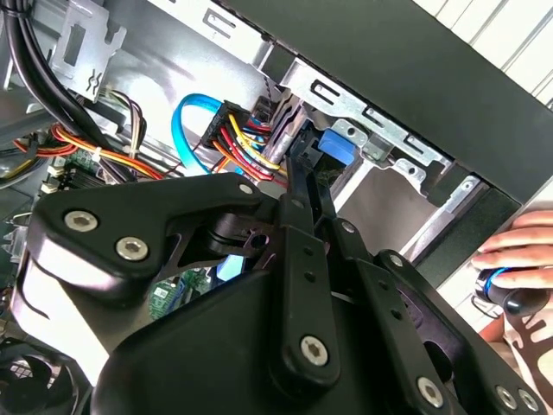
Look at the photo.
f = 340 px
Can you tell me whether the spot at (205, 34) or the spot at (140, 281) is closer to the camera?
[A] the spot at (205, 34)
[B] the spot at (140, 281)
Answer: [B] the spot at (140, 281)
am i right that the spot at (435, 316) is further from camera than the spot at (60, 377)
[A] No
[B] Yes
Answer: [A] No
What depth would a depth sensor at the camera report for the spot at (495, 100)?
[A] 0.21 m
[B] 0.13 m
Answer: [B] 0.13 m
